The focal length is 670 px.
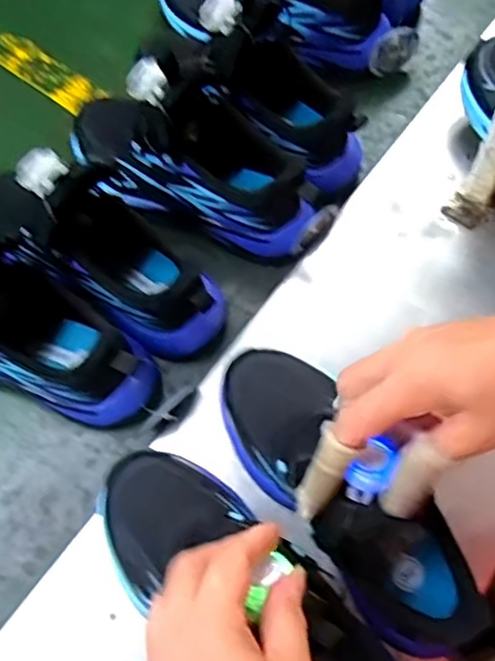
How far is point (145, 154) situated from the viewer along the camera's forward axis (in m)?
0.52

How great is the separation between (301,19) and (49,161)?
0.891ft

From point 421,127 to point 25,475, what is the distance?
1.442ft

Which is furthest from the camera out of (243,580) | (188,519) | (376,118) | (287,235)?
(376,118)

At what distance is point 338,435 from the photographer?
330 millimetres

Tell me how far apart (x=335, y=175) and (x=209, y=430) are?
23.5 cm

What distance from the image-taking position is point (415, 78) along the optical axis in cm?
61.4

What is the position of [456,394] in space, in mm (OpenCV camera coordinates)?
(100, 31, 310)

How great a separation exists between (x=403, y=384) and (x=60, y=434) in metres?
0.29

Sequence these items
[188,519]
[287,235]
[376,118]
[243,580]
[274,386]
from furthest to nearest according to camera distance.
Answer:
[376,118], [287,235], [274,386], [188,519], [243,580]

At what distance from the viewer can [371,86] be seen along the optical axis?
23.92 inches

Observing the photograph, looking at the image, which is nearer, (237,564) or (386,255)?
(237,564)

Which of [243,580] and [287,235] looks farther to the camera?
[287,235]

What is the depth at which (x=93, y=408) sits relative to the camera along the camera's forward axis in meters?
0.48

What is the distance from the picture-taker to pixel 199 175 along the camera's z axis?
1.618ft

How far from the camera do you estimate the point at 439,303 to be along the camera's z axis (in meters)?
0.50

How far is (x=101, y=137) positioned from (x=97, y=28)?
0.17 metres

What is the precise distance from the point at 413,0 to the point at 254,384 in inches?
15.50

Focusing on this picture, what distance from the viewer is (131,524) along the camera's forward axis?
40.9cm

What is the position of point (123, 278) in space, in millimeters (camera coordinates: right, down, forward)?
(-94, -40, 521)

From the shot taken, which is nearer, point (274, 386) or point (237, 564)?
point (237, 564)

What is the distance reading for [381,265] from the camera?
513 mm

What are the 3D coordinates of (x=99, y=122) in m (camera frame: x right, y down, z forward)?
(-0.118, -0.168, 0.546)
